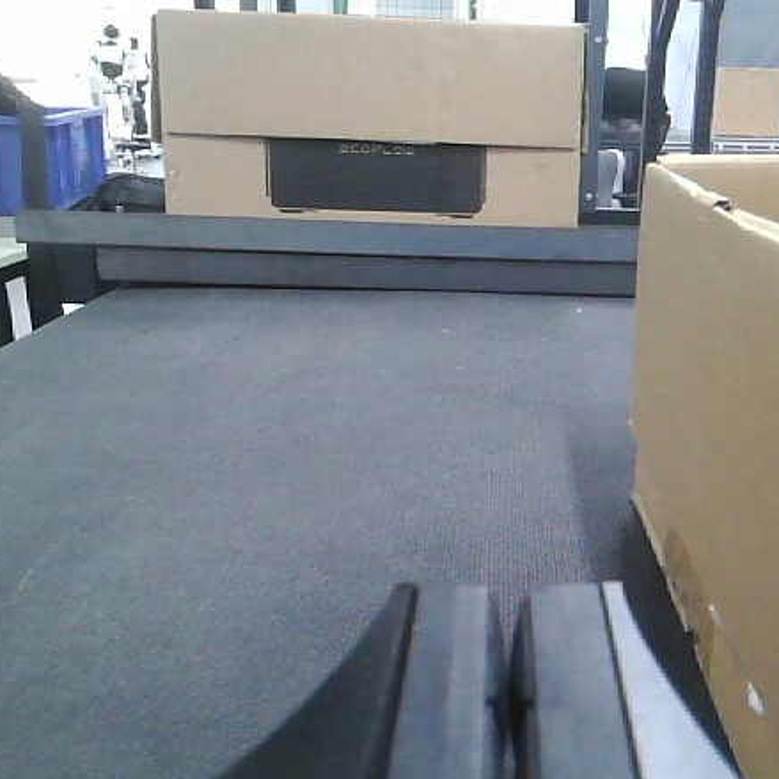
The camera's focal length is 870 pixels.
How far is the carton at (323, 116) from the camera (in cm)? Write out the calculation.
Physical size ~ 46.9 cm
Endpoints: (160, 110), (580, 126)
Apparent size = sqrt((580 - 160)**2 + (126 - 110)**2) = 420 px
Depth = focal length * physical size / apparent size = 870 * 46.9 / 420 = 97.2 cm
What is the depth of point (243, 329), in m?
0.877
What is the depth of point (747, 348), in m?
0.281
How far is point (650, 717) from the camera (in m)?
0.076
